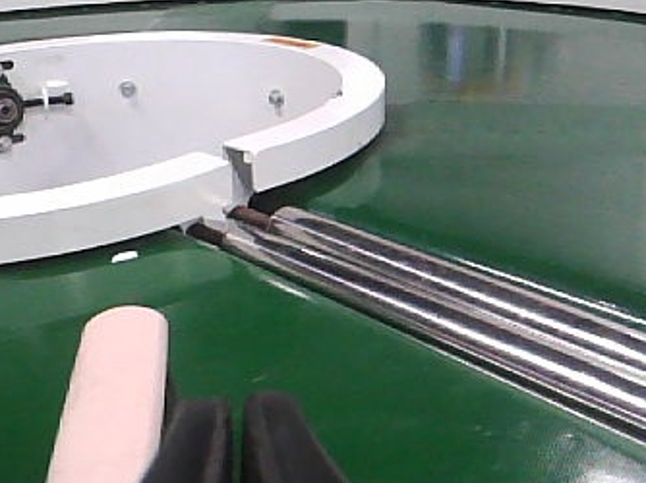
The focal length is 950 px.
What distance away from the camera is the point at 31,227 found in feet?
1.940

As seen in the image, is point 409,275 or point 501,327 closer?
point 501,327

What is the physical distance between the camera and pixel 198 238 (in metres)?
0.659

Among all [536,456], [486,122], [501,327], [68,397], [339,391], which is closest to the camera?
[68,397]

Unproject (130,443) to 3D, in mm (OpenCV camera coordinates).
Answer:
(-66, 70, 327)

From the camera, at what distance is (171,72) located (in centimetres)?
110.8

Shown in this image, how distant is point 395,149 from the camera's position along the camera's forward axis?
81.7cm

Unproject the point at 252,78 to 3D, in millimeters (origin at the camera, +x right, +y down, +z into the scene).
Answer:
(-78, -183, 1065)

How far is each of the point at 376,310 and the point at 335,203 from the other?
0.182 metres

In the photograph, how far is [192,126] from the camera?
1.110 m

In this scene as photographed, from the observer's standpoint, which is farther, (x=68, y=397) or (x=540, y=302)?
(x=540, y=302)

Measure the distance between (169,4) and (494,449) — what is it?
134.3 cm

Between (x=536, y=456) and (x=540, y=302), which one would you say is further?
(x=540, y=302)

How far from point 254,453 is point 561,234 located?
1.829 ft

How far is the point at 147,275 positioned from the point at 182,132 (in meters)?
0.553

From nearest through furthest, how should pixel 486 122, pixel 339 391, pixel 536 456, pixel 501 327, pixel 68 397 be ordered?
1. pixel 68 397
2. pixel 536 456
3. pixel 339 391
4. pixel 501 327
5. pixel 486 122

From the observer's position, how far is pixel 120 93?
1.120 m

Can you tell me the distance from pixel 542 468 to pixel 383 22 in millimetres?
1043

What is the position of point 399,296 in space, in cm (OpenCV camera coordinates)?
(4.3, 3.1, 55.2)

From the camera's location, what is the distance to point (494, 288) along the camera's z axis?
1.831ft

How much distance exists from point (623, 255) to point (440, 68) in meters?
0.527

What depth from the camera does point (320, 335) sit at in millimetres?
512

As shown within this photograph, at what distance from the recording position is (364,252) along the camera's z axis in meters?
0.614
